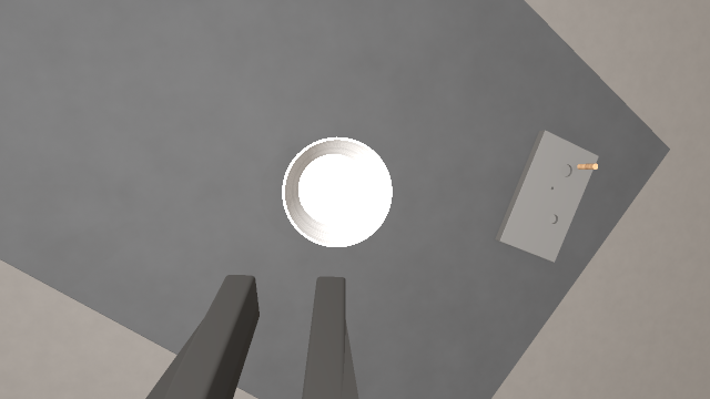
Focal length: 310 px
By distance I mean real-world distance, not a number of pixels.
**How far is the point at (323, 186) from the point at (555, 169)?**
32.9 cm

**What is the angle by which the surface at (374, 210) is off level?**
75°

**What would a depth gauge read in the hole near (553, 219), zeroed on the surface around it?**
0.4 cm

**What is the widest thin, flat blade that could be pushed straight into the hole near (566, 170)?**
1.8 cm

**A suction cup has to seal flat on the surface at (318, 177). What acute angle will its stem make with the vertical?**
0°

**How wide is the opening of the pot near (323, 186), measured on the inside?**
11.9 cm

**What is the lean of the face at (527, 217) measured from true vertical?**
90°

